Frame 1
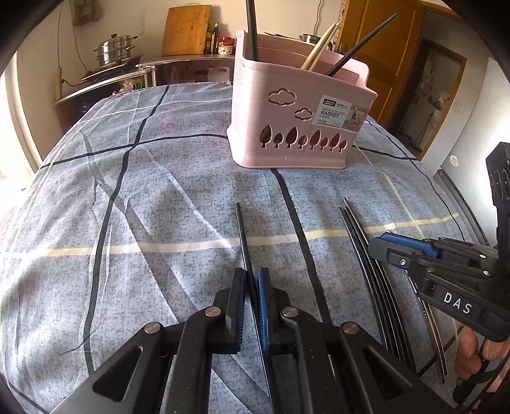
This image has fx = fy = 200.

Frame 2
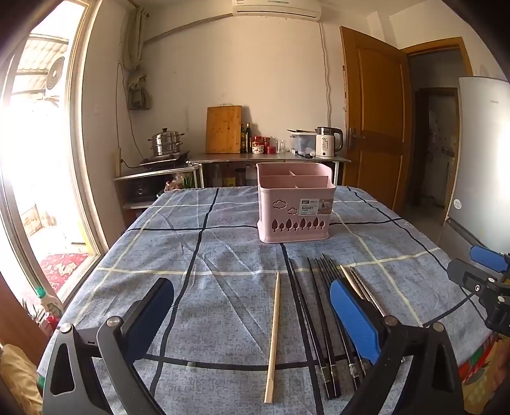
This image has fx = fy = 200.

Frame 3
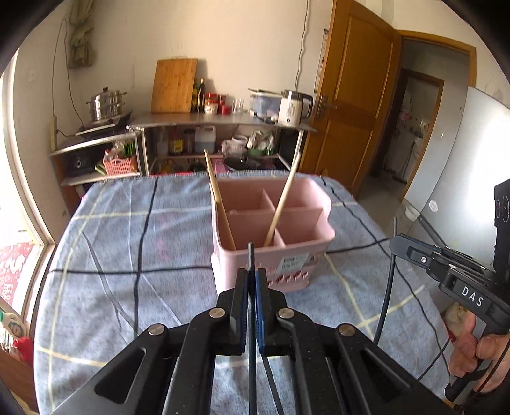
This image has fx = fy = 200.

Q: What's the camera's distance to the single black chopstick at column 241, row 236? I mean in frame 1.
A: 5.7 inches.
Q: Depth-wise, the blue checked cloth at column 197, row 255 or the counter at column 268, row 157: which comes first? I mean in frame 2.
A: The blue checked cloth.
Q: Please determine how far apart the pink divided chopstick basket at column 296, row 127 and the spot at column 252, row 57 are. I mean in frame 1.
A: 3.2 inches.
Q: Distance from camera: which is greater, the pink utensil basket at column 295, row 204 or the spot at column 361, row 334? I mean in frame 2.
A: The pink utensil basket at column 295, row 204.
